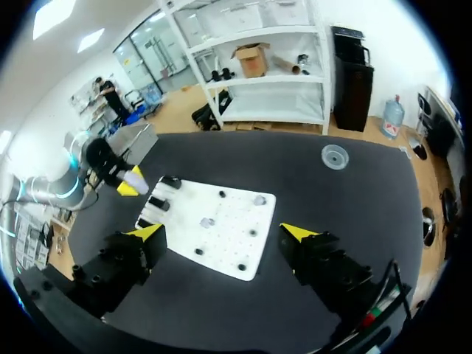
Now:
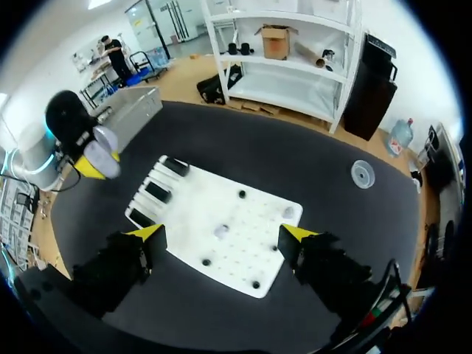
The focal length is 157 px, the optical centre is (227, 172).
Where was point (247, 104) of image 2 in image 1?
[240, 125]
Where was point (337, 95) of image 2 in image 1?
[322, 97]
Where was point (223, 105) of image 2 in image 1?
[218, 131]
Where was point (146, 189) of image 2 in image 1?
[150, 203]
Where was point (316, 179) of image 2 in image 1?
[288, 171]
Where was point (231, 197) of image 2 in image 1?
[215, 197]
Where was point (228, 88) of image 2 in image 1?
[221, 113]
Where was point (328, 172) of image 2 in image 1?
[299, 162]
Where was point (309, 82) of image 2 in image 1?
[294, 92]
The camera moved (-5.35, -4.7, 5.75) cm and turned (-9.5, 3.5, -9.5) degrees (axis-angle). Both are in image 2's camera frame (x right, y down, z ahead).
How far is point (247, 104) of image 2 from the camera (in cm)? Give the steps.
In image 1: (240, 125)
Lens distortion: too large to triangulate
Depth ~ 147.6 cm
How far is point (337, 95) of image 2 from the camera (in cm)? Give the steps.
In image 1: (322, 97)
Lens distortion: too large to triangulate
Depth ~ 117.2 cm
